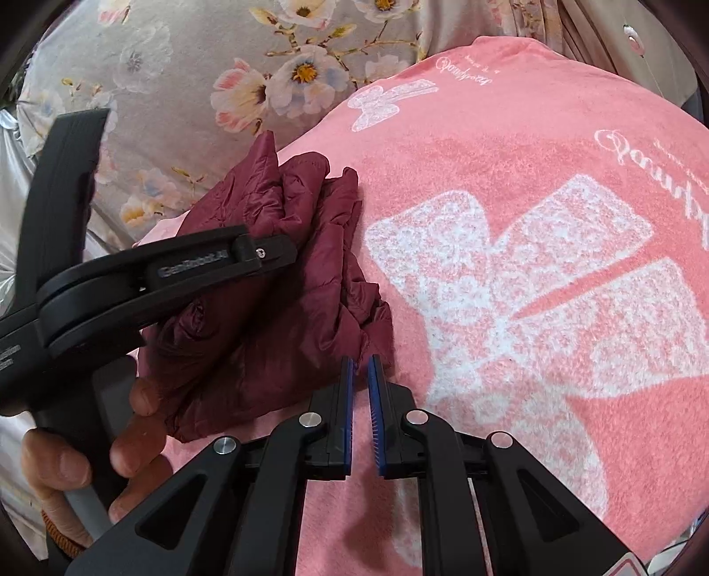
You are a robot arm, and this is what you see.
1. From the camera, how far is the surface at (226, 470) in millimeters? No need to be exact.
54
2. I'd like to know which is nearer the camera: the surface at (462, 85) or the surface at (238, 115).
surface at (462, 85)
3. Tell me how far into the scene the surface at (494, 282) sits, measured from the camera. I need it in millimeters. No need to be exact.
159
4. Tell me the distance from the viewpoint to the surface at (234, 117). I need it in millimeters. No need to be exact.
569
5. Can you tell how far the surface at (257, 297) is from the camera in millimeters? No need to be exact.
163
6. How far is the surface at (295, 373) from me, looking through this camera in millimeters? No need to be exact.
152
